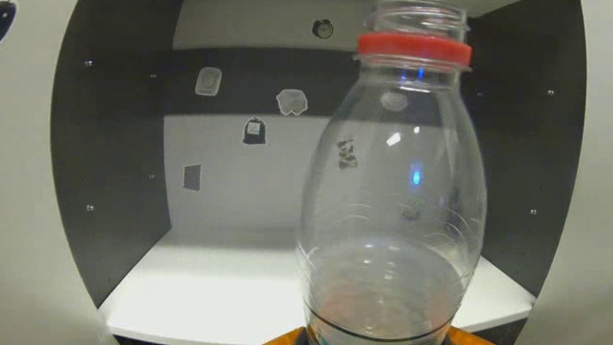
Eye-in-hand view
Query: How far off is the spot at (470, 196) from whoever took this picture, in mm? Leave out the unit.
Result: 71
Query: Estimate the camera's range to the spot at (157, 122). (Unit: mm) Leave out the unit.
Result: 430
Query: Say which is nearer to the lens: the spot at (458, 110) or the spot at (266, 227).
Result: spot at (458, 110)
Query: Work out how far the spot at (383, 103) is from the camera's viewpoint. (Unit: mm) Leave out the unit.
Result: 73
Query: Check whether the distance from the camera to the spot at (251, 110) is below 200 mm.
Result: Nope
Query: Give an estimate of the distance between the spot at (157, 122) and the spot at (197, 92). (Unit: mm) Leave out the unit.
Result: 82
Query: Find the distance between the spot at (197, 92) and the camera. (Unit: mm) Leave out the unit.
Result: 455
